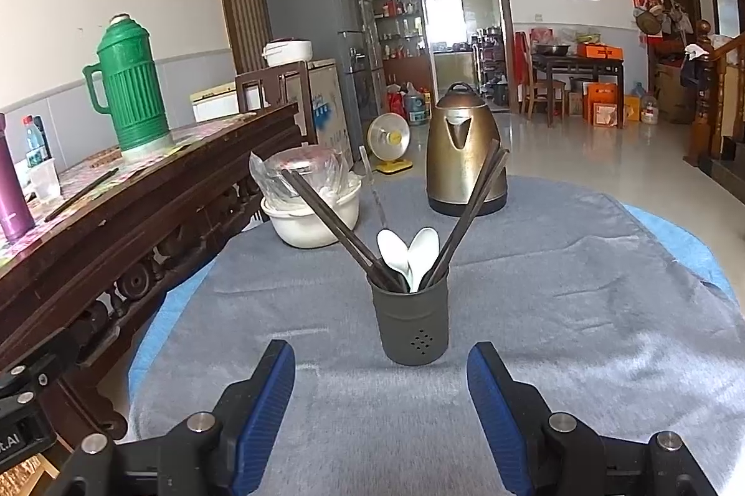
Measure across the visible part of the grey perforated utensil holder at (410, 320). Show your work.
Real span ≈ 7.2 cm
Edge pixels: (378, 324), (448, 318)
Apparent span = sqrt((448 - 378)^2 + (324 - 318)^2) = 70 px
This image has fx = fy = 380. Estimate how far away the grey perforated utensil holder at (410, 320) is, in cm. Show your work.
Distance from the camera = focal length * real span / apparent span = 380 * 7.2 / 70 = 39.1 cm
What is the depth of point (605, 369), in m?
0.336
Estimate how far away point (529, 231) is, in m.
0.613
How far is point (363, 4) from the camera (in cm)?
349.8
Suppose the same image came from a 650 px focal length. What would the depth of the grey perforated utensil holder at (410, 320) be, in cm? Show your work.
Distance from the camera = focal length * real span / apparent span = 650 * 7.2 / 70 = 66.9 cm
